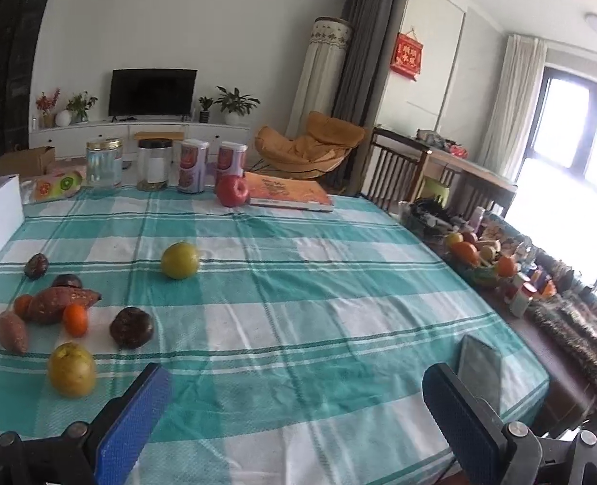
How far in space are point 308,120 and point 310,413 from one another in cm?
263.7

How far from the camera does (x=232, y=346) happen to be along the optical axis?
29.4 centimetres

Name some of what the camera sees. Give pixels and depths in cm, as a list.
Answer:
- fruit basket (475, 256): 71.9 cm
- phone (480, 372): 31.3 cm

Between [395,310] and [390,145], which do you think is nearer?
[395,310]

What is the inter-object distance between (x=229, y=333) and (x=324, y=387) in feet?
0.389

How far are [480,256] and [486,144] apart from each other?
2.840 m

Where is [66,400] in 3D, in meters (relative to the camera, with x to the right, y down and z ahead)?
(-0.210, 0.133, 0.176)

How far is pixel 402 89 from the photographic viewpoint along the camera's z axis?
91.89 inches

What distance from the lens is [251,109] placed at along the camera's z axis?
2798 millimetres

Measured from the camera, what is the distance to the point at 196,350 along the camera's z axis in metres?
0.275

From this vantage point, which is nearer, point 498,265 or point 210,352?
point 210,352

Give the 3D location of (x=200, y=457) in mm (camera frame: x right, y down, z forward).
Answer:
(-78, 165, 178)

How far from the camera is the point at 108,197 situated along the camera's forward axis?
1.820 feet

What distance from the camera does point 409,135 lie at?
8.460 ft

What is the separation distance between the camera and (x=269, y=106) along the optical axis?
285.0 centimetres

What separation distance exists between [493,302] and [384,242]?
1.249 ft

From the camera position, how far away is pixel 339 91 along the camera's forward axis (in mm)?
2644

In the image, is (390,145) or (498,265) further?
(390,145)
